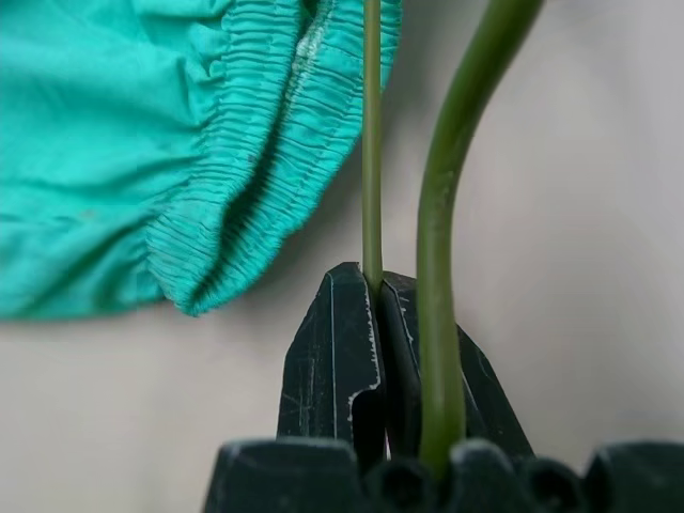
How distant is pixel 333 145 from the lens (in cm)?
11.1

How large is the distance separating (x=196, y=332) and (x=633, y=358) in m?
0.14

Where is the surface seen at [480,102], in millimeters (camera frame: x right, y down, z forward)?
(19, -20, 56)

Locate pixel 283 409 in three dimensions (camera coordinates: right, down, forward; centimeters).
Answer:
(-0.8, 2.3, 6.1)

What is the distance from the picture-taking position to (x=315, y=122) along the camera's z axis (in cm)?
10.9

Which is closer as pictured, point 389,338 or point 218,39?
point 389,338

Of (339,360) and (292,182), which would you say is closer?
(339,360)

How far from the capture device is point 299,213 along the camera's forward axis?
111 millimetres

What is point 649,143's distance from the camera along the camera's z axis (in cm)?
14.4

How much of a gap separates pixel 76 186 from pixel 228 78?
0.06m

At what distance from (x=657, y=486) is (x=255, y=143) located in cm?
10.0

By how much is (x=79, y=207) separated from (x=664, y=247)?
0.616 feet

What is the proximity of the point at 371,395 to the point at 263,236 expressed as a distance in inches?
2.55

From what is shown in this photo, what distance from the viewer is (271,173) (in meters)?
0.11

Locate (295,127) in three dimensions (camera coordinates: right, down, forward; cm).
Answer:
(-1.2, -3.3, 11.0)

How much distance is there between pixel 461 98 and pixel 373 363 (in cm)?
3.9

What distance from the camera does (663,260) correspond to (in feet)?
0.46

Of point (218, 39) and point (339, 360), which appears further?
point (218, 39)

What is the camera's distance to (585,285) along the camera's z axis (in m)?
0.14

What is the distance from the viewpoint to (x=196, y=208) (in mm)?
117

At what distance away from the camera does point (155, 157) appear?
123mm
